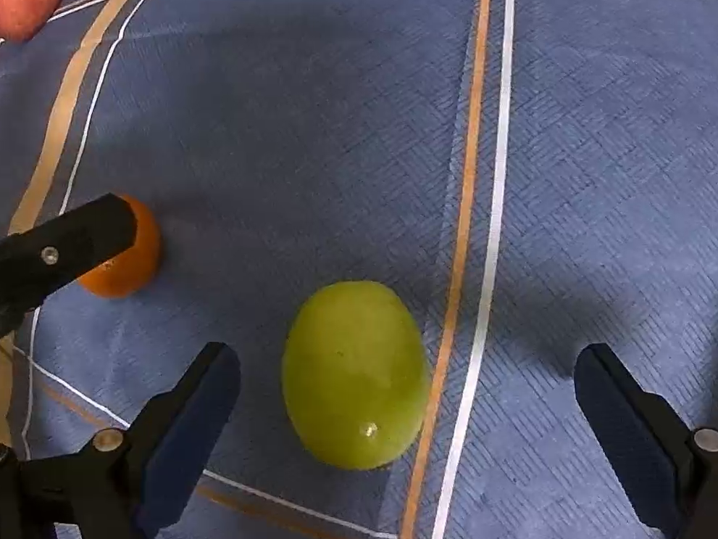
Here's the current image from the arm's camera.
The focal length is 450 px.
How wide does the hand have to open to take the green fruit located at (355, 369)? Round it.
4 centimeters

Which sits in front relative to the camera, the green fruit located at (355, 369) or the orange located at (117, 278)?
the green fruit

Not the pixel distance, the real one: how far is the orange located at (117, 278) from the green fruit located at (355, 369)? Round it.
10 centimeters

